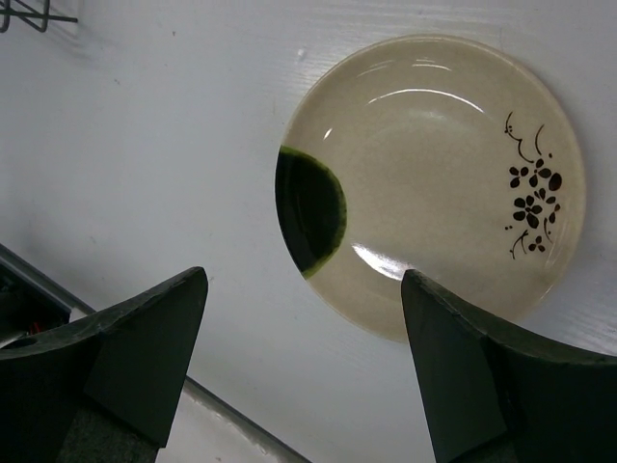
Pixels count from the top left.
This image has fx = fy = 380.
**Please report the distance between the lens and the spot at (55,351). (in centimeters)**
I'd say 6.8 cm.

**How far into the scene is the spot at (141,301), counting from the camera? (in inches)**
The depth is 4.1 in.

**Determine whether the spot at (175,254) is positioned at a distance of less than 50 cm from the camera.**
Yep

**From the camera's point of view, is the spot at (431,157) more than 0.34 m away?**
Nope

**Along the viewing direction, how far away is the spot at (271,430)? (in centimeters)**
It's about 29.9 cm away.

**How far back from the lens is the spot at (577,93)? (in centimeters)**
It's 15.5 cm away.

